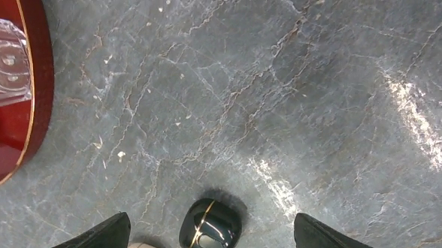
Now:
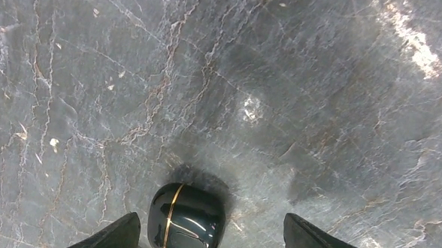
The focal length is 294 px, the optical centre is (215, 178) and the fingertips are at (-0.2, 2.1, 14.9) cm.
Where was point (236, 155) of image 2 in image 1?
[257, 185]
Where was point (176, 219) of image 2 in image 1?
[206, 225]
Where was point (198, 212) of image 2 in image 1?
[223, 222]
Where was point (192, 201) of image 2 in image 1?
[220, 213]
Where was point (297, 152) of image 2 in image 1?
[300, 190]
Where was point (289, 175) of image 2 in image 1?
[293, 205]
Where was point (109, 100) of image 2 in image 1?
[174, 132]
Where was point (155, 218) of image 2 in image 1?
[188, 223]
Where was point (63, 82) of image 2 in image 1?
[144, 114]
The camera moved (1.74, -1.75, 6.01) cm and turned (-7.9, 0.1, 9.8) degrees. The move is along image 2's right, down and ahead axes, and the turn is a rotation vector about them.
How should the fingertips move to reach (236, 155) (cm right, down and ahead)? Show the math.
Same point in image 1: (257, 185)
Lens distortion: small
Corrected for the turn = (257, 185) rotated by (7.9, -0.1, -9.8) degrees = (254, 137)
Shift in x = 254 - 236 = 18 px
Pixels from centre = 254 - 215 = 39 px
Depth = (focal length * move right - pixels from centre * move ahead) / shift = (294 * 1.74 - 39 * 6.01) / 18 = (511.56 - 234.39) / 18 = 277.17 / 18 = 15.4 cm
Right of the camera = (x - centre x) * depth / focal length = (236 - 215) * 15.4 / 294 = 1.1 cm
Down from the camera = (y - centre y) * depth / focal length = (155 - 178) * 15.4 / 294 = -1.2 cm
From the fingertips = (right, down, depth) - fingertips = (1.1, -1.2, 15.4) - (-0.2, 2.1, 14.9) = (1.3, -3.3, 0.5) cm
Would closing now pinch that exact spot? no
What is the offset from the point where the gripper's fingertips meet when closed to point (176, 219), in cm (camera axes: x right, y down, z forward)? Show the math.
Same point in image 1: (206, 225)
Lens distortion: small
Corrected for the turn = (206, 225) rotated by (7.9, -0.1, -9.8) degrees = (210, 185)
Shift in x = 210 - 176 = 34 px
Pixels from centre = 210 - 215 = -5 px
Depth = (focal length * move right - pixels from centre * move ahead) / shift = (294 * 1.74 - (-5) * 6.01) / 34 = (511.56 - (-30.05)) / 34 = 541.61 / 34 = 15.9 cm
Right of the camera = (x - centre x) * depth / focal length = (176 - 215) * 15.9 / 294 = -2.1 cm
Down from the camera = (y - centre y) * depth / focal length = (219 - 178) * 15.9 / 294 = 2.2 cm
From the fingertips = (right, down, depth) - fingertips = (-2.1, 2.2, 15.9) - (-0.2, 2.1, 14.9) = (-1.9, 0.1, 1.0) cm
Would closing now pinch that exact spot? maybe
